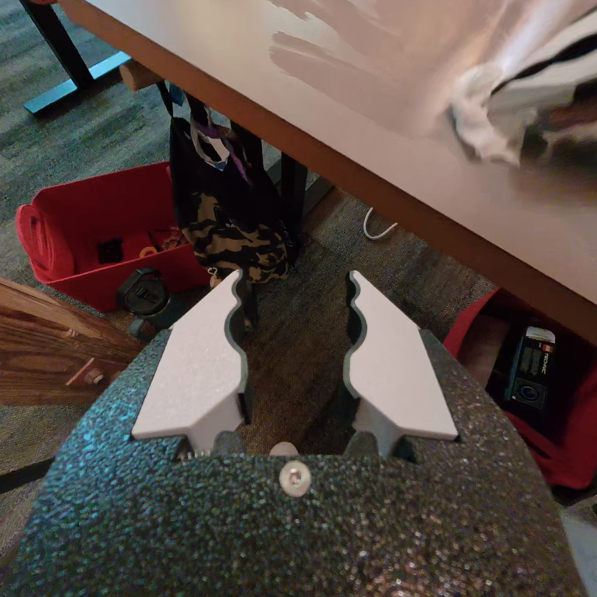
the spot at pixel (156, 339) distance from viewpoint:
0.088 m
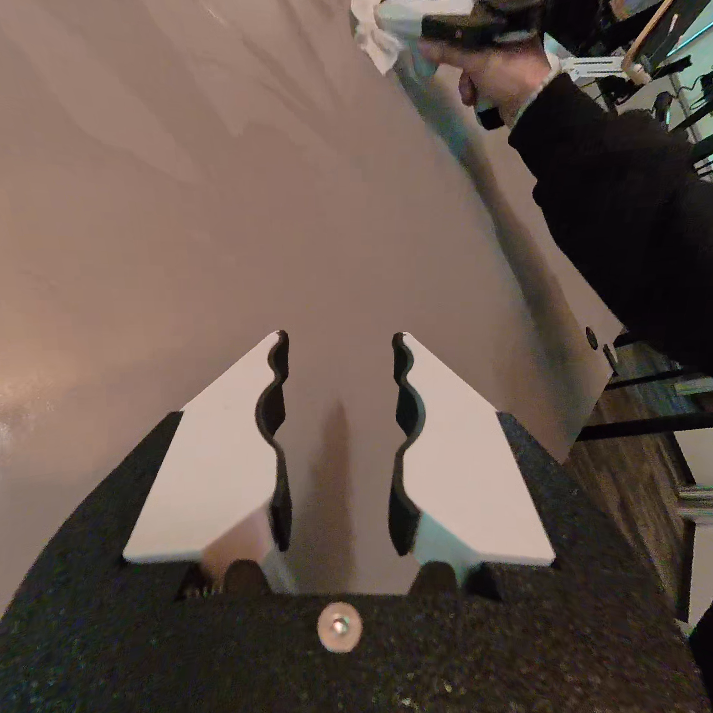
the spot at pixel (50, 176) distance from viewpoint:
0.153 m
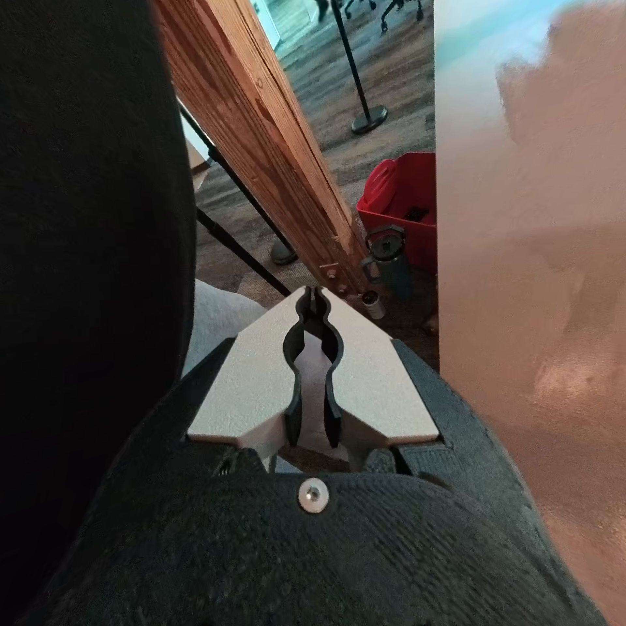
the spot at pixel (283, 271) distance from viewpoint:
1.424 m
